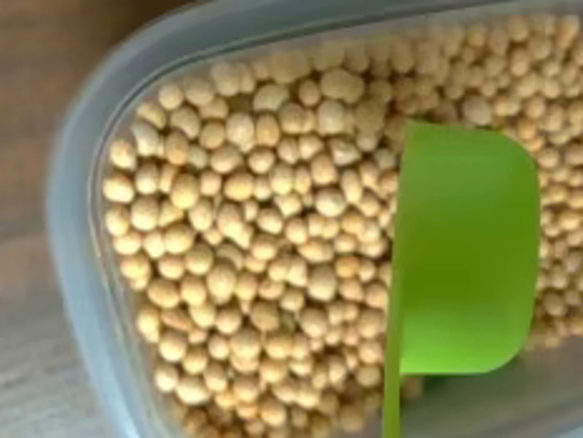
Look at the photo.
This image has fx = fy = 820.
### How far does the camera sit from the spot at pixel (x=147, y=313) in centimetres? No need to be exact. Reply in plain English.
About 18 cm from the camera.

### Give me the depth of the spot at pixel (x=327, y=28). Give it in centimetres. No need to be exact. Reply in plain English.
19 cm or so.

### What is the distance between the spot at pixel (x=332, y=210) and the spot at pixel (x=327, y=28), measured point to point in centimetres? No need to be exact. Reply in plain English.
Close to 4 cm.

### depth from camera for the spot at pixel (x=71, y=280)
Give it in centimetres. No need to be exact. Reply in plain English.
I'd estimate 17 cm.

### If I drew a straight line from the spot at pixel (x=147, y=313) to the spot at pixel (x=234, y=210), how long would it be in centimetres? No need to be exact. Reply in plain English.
About 3 cm.

